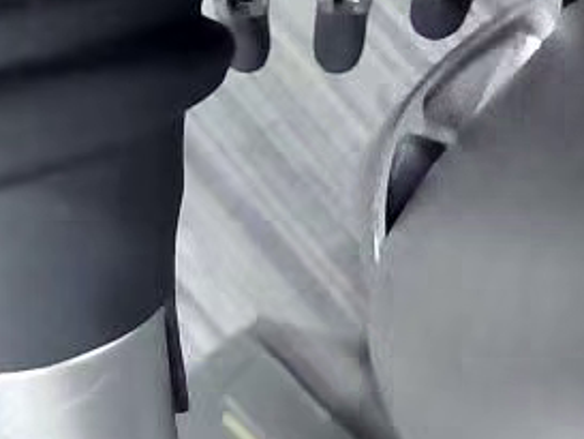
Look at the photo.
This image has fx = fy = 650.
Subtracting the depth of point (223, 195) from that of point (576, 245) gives -21 inches.
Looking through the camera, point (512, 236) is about 5 inches away.
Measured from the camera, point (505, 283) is 5 inches away.
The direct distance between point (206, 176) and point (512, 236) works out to 21 inches.
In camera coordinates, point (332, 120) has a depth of 23 inches.
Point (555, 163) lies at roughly 5 inches from the camera.
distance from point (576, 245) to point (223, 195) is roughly 22 inches
